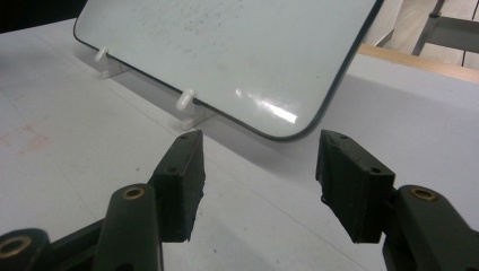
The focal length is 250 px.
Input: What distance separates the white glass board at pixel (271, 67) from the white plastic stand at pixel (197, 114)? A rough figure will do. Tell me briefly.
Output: Around 9 cm, point to point.
